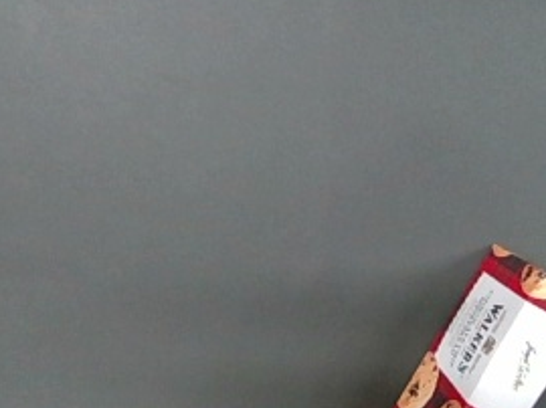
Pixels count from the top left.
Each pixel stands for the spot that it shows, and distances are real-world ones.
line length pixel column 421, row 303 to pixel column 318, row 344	79 millimeters
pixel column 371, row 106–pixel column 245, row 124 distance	87 millimeters
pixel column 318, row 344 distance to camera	573 millimeters
